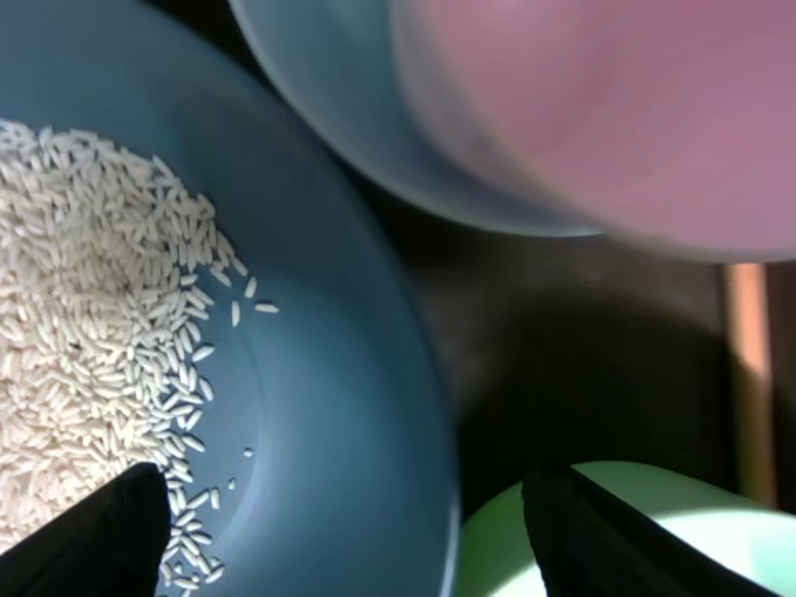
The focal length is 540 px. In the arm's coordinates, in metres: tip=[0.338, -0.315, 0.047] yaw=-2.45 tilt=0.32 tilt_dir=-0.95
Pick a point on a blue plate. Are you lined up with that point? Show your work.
Blue plate: at (332, 524)
Going straight down, the gripper lands at: (334, 407)
Gap right in the image: about 0.000 m
Gap up in the image: about -0.033 m
Image right, in the arm's axes = (cos(yaw), sin(yaw)) = (cos(-2.45), sin(-2.45)) = (-0.770, -0.638)
Image up, in the arm's axes = (-sin(yaw), cos(yaw)) = (0.638, -0.770)
Move = gap right * image right + gap up * image up = 0.000 * (-0.770, -0.638) + (-0.033) * (0.638, -0.770) = (-0.021, 0.025) m
Target = tip + move = (0.338, -0.315) + (-0.021, 0.025) = (0.317, -0.290) m
Distance to move = sqrt((-0.021)^2 + 0.025^2) = 0.033 m
Lined up (within 0.02 m)? 0.033 >= 0.02, so no
